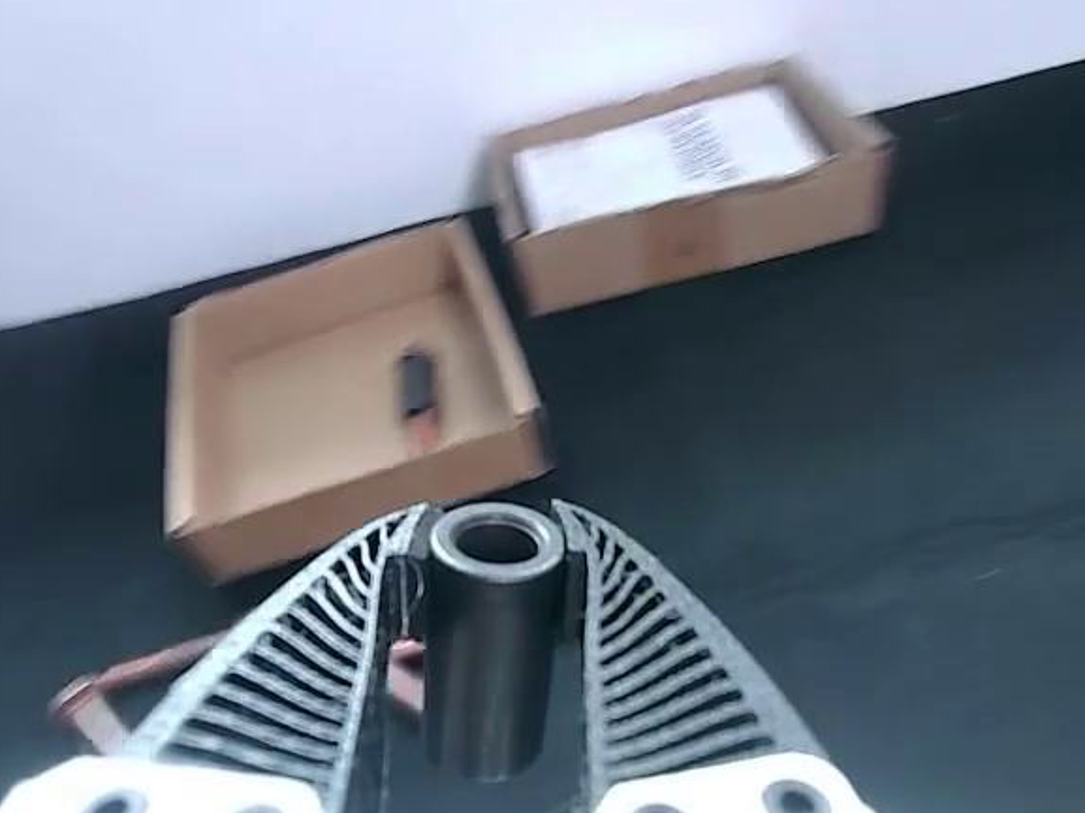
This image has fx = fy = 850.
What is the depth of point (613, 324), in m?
0.44
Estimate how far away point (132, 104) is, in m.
0.46
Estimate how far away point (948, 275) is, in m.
0.41
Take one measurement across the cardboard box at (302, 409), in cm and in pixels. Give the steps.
Physical span ≈ 16.3 cm
Edges: (167, 455), (517, 338)
Span in the image = √((517 - 167)² + (455 - 338)²) = 369 px
